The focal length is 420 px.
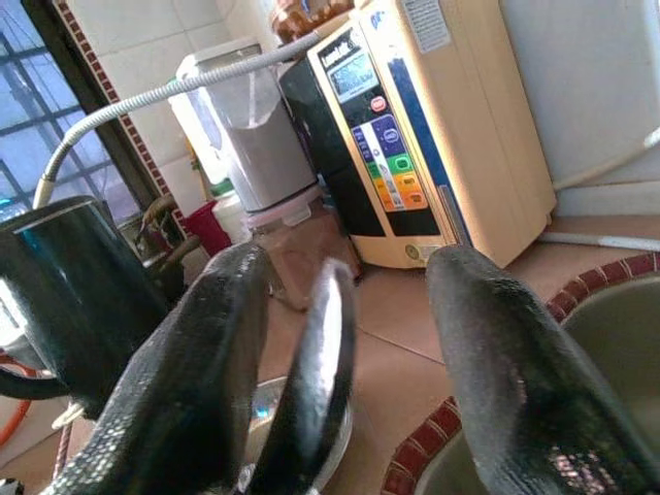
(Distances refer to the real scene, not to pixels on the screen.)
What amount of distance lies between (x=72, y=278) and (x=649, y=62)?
1.990ft

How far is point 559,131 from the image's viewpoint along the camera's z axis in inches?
17.22

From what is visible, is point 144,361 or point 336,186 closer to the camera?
point 144,361

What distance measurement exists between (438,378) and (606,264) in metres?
0.190

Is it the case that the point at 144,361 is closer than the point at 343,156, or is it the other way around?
the point at 144,361

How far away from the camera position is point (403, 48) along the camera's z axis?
1.133 feet

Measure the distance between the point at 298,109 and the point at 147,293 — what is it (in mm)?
294

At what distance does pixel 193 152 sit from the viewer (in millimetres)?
862

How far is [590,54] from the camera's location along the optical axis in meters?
0.385

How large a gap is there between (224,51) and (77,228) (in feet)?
0.897

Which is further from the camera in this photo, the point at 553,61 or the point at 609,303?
the point at 553,61

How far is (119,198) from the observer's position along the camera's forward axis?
0.898 meters

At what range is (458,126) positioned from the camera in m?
0.364

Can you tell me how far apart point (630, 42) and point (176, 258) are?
23.69 inches

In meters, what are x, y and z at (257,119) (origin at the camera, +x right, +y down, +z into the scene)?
(-0.094, -0.161, 0.537)

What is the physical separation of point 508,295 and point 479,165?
1.101 feet

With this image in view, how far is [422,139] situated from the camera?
37.5 cm

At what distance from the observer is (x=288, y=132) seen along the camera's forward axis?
547 mm

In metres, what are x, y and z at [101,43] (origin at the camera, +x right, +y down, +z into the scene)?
(-0.455, -0.397, 0.817)

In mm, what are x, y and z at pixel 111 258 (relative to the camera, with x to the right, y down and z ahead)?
(-258, 19, 486)

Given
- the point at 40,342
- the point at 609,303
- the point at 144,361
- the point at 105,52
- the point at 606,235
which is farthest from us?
the point at 105,52

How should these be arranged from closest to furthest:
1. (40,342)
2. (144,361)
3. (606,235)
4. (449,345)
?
(144,361), (449,345), (606,235), (40,342)

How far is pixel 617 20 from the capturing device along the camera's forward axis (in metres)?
0.358
